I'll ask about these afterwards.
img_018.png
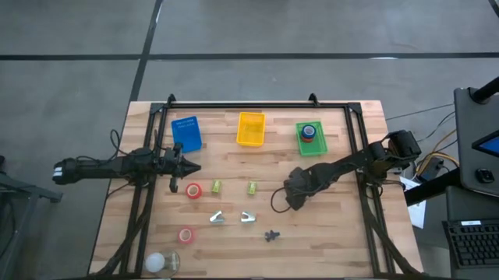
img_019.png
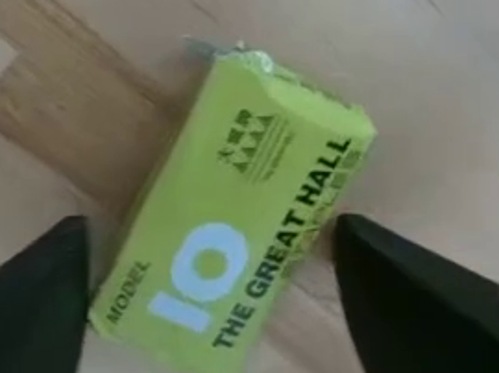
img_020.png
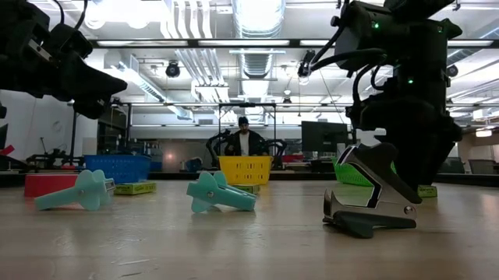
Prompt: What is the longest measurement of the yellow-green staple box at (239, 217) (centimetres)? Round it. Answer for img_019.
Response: Roughly 5 cm.

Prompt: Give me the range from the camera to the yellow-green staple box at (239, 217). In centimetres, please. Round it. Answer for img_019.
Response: About 9 cm.

